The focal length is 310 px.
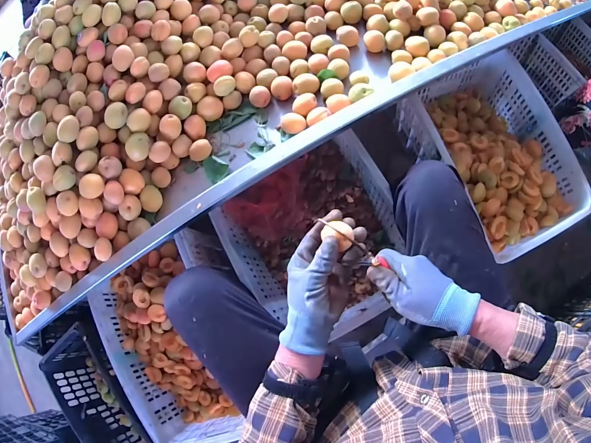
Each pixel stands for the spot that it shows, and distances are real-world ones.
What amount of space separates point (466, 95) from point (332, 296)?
2.603ft

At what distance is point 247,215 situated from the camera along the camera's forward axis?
0.754 m

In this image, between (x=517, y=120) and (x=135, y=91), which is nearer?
(x=135, y=91)

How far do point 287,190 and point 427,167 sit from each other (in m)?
0.423

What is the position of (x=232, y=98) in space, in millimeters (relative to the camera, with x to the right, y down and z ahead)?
(-121, -224, 533)

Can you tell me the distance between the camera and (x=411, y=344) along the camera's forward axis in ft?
1.314

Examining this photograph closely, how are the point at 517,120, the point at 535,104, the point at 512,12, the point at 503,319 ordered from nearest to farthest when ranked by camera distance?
the point at 503,319
the point at 512,12
the point at 535,104
the point at 517,120

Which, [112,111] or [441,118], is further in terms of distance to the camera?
[441,118]

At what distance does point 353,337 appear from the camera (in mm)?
839

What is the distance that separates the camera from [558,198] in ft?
1.898

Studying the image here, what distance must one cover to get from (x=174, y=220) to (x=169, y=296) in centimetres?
12.2

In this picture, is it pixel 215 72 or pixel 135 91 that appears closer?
pixel 135 91

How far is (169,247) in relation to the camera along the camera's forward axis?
76.1 centimetres

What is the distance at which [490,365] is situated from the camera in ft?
1.068

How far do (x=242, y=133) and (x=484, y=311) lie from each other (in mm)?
476

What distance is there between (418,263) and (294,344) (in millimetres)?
173

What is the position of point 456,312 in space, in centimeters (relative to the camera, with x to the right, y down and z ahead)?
(17.1, 10.4, 29.3)

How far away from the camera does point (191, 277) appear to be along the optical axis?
0.428 metres

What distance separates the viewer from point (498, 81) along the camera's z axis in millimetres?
698

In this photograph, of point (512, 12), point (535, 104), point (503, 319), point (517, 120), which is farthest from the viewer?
point (517, 120)

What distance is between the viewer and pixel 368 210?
2.645 ft

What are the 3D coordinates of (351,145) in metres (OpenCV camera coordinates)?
(0.124, -0.169, 0.663)

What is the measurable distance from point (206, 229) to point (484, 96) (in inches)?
37.72
